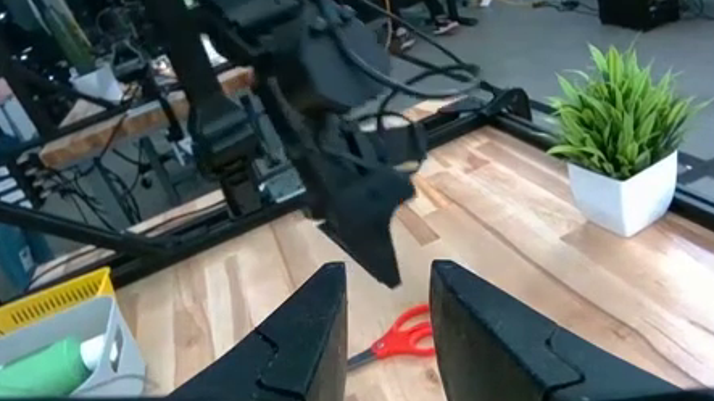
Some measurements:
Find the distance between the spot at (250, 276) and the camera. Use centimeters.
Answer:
63.3 cm
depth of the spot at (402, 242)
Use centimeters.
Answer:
60.4 cm
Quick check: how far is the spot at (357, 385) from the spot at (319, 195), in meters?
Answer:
0.163 m
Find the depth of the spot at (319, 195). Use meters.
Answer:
0.426 m
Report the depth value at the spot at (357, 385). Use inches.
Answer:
17.3 in
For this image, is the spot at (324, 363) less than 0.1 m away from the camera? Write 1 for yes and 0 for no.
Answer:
1
